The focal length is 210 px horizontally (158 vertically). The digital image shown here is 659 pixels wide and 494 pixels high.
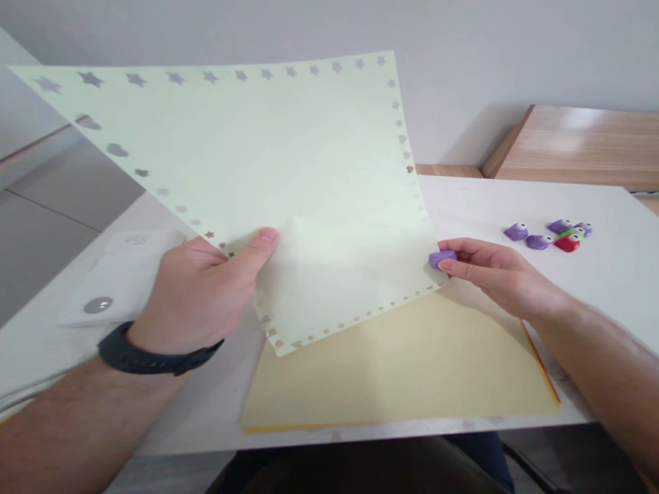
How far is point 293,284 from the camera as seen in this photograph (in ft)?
0.749

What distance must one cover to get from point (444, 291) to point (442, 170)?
905mm

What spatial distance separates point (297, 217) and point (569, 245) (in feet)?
1.375

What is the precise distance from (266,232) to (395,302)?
16.8 cm

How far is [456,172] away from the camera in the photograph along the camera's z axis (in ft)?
2.886

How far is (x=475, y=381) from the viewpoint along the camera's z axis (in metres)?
0.198

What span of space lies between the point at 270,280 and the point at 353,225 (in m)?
0.107

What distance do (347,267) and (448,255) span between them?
116 mm

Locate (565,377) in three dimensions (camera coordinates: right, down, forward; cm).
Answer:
(25.6, 19.2, 18.1)

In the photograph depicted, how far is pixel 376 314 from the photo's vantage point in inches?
9.33

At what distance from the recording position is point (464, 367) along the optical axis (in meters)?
0.211

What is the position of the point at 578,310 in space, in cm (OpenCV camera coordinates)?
(21.8, 7.6, 14.2)

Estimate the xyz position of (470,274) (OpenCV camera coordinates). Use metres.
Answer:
(0.135, 0.036, 0.180)

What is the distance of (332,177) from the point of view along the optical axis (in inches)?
8.02

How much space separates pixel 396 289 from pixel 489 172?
38.63 inches

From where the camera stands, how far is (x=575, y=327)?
5.59 inches

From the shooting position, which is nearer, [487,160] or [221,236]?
[221,236]

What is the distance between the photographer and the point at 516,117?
0.671 m

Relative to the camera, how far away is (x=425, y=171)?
87.4 centimetres
